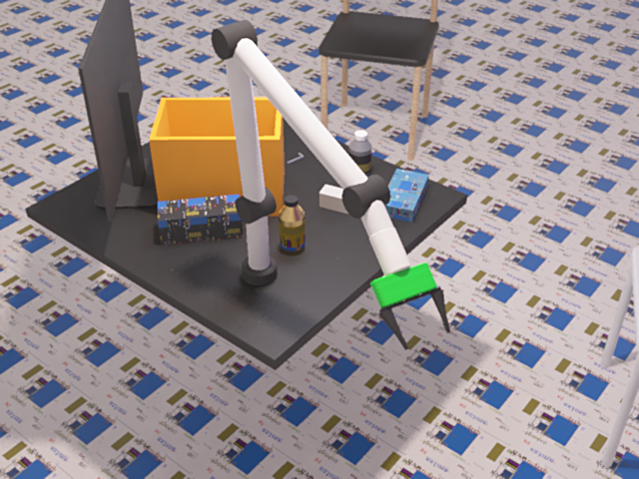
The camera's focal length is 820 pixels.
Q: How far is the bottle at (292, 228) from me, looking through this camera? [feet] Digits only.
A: 6.1
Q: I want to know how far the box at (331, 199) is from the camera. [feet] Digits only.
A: 6.7
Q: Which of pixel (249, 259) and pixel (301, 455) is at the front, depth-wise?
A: pixel (249, 259)
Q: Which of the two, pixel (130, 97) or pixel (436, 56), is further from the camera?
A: pixel (436, 56)
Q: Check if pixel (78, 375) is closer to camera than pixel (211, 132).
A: no
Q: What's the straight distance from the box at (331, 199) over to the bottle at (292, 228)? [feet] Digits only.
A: 0.7
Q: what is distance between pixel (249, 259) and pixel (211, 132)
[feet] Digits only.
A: 1.5
